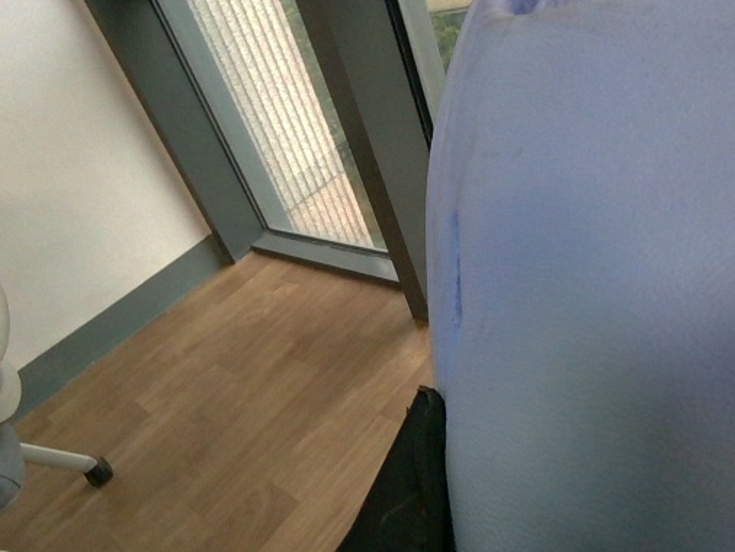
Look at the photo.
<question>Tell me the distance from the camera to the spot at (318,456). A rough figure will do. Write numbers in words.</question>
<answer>Thirty-nine inches</answer>
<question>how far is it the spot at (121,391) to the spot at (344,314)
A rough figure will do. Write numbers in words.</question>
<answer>Twenty-two inches</answer>
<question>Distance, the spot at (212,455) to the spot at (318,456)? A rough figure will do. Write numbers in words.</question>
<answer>Nine inches</answer>
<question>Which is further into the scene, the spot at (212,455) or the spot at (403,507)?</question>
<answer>The spot at (212,455)</answer>
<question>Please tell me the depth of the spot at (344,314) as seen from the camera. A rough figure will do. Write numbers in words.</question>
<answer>Fifty-three inches</answer>
